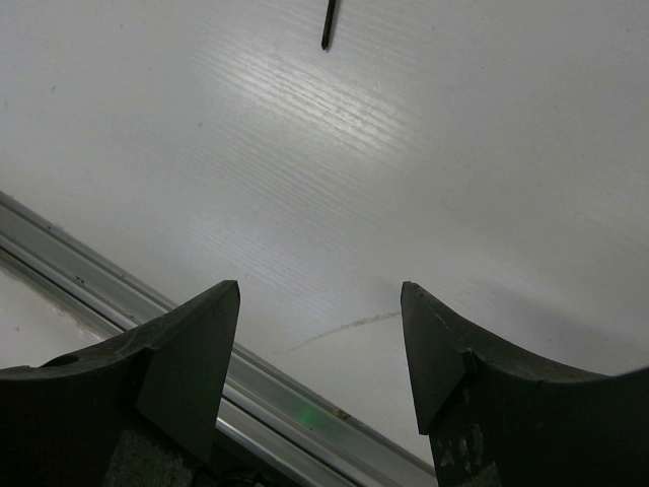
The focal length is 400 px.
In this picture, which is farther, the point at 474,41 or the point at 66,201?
the point at 66,201

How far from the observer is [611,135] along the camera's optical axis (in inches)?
8.28

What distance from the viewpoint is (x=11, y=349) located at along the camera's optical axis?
1.227 ft

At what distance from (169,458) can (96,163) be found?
0.987 feet

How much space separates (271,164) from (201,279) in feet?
0.34

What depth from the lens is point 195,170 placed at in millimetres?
292

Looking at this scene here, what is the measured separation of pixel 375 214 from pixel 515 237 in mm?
84

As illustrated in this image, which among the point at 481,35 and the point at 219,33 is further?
the point at 219,33

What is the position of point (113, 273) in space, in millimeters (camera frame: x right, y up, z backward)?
(-186, -28, -333)

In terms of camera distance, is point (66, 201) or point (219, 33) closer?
point (219, 33)

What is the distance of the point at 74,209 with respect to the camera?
0.34 meters

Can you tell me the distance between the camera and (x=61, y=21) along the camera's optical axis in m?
0.31

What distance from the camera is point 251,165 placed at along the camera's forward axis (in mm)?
277

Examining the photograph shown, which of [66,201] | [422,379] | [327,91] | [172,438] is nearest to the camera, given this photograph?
[172,438]

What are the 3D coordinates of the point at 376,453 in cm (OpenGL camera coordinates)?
(3.2, -15.7, -29.2)

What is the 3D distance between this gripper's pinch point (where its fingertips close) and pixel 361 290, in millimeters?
119

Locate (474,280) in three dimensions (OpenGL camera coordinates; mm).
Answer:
(86, -24, -242)

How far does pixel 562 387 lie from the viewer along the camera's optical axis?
1.73 inches

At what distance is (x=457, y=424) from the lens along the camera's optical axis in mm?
80

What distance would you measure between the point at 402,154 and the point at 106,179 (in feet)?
0.78

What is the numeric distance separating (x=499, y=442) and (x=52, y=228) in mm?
397

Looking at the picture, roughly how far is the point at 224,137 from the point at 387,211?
0.13 meters

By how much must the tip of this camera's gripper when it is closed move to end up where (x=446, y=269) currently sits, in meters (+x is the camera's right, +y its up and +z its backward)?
(0.076, 0.001, -0.097)

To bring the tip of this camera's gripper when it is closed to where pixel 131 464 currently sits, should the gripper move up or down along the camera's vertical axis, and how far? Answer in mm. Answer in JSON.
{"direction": "down", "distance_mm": 23}

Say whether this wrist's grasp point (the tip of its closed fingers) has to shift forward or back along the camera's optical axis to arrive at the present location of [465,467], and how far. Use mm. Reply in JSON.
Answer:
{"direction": "back", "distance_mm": 71}

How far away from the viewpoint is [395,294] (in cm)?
25.8

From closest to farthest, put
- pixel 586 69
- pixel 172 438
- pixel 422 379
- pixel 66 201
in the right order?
pixel 172 438, pixel 422 379, pixel 586 69, pixel 66 201
